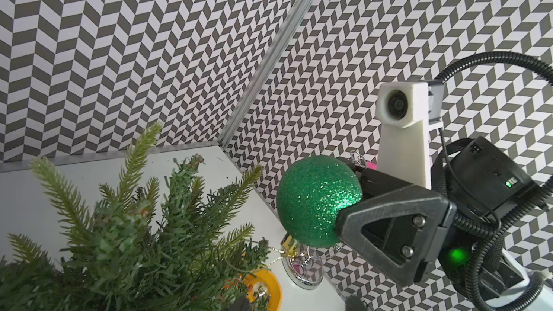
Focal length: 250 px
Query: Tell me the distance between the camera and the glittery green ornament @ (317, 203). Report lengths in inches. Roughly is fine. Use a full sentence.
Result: Looking through the camera, the glittery green ornament @ (317, 203) is about 6 in away.
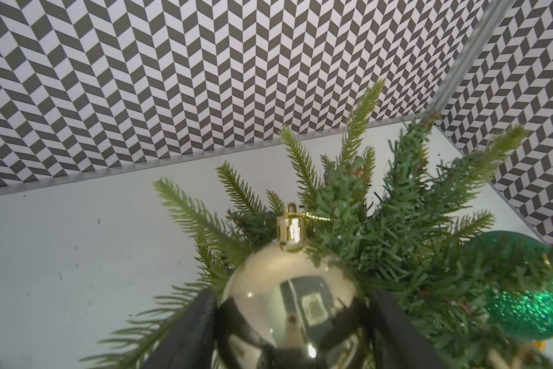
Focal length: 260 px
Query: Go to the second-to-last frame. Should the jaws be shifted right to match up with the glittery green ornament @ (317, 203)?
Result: yep
